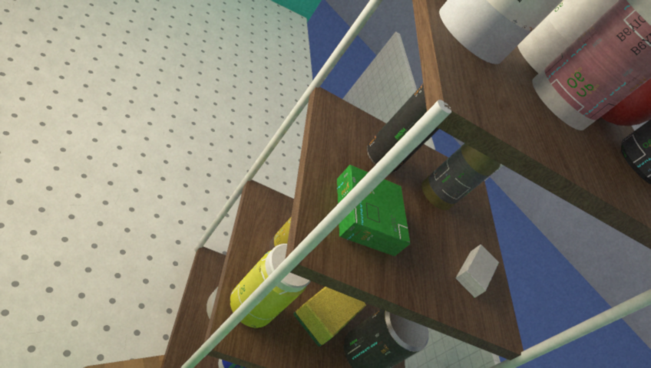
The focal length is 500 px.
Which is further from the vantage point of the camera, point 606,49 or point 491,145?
point 606,49

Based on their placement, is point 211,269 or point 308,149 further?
point 211,269

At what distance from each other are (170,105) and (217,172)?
8.15 inches

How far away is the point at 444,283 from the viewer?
59.3cm

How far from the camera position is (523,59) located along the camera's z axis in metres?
0.522

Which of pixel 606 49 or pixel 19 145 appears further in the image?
pixel 19 145

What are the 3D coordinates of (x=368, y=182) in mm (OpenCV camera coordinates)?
(34, -2, 399)

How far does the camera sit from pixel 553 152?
1.342ft

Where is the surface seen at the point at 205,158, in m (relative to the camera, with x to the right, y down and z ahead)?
(-0.274, -0.059, 1.149)

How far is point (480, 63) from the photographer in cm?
44.4

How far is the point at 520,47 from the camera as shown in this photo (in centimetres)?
53.3

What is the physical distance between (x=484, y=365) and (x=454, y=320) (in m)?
0.648

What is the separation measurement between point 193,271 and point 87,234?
19.6cm

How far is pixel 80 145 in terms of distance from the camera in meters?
0.992

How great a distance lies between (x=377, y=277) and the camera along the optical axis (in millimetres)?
538

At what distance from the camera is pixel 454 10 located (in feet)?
1.461

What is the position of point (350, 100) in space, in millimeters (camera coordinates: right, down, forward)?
(103, -347, 2085)

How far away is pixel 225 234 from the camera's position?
105.1 centimetres

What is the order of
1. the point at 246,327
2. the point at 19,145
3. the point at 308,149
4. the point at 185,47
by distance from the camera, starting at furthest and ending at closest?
the point at 185,47 > the point at 19,145 > the point at 246,327 > the point at 308,149

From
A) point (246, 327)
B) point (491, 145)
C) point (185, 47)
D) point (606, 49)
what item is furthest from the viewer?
point (185, 47)

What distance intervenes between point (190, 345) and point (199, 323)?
4.4 centimetres

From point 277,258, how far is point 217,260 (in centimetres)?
40.0

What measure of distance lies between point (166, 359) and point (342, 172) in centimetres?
45.4
